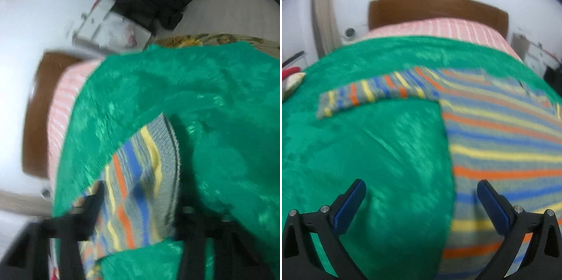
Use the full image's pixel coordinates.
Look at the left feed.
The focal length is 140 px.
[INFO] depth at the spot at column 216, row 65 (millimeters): 132
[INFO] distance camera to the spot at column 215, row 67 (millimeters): 132
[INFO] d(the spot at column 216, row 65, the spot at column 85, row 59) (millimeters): 1811
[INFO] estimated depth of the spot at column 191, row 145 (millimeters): 118
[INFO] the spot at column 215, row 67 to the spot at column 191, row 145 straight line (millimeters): 104
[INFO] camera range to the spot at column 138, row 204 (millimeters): 122
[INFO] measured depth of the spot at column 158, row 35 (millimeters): 1231
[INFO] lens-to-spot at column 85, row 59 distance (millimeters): 1465
